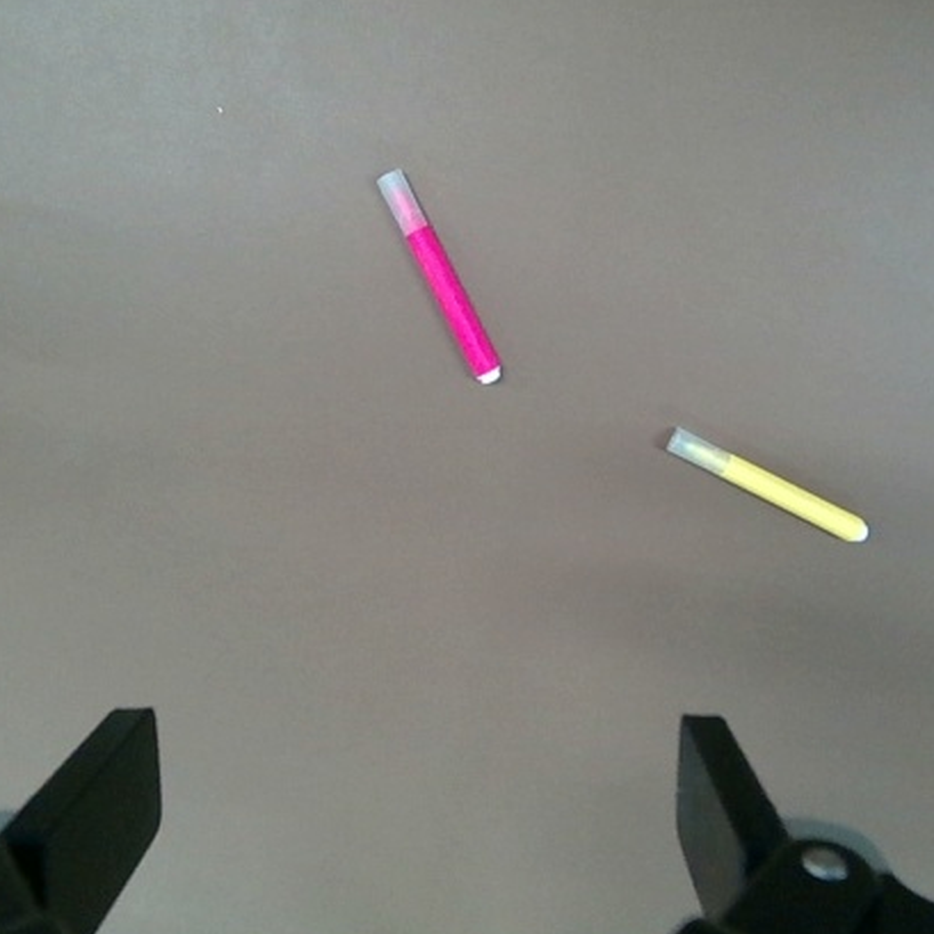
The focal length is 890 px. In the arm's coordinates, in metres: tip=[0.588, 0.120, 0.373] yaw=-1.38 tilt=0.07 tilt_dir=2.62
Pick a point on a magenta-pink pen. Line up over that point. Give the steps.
Magenta-pink pen: at (393, 183)
Spot straight below the gripper: (493, 407)
Gap right in the picture ≈ -0.055 m
Gap up in the picture ≈ 0.132 m
Picture right, in the arm's axes = (cos(yaw), sin(yaw)) = (cos(-1.38), sin(-1.38)) = (0.190, -0.982)
Picture up, in the arm's axes = (-sin(yaw), cos(yaw)) = (0.982, 0.190)
Move = gap right × picture right + gap up × picture up = -0.055 × (0.190, -0.982) + 0.132 × (0.982, 0.190) = (0.119, 0.079) m
Target = tip + move = (0.588, 0.120) + (0.119, 0.079) = (0.707, 0.199) m
Length of the move = √(0.119² + 0.079²) = 0.143 m
Already lined up (within 0.02 m)? 0.143 ≥ 0.02, so no
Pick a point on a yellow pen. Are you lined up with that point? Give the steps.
Yellow pen: at (688, 446)
Spot straight below the gripper: (493, 407)
Gap right in the picture ≈ 0.117 m
Gap up in the picture ≈ -0.024 m
Picture right, in the arm's axes = (cos(yaw), sin(yaw)) = (cos(-1.38), sin(-1.38)) = (0.190, -0.982)
Picture up, in the arm's axes = (-sin(yaw), cos(yaw)) = (0.982, 0.190)
Move = gap right × picture right + gap up × picture up = 0.117 × (0.190, -0.982) + (-0.024) × (0.982, 0.190) = (-0.001, -0.119) m
Target = tip + move = (0.588, 0.120) + (-0.001, -0.119) = (0.587, 0.001) m
Length of the move = √((-0.001)² + (-0.119)²) = 0.119 m
Lined up (within 0.02 m)? 0.119 ≥ 0.02, so no
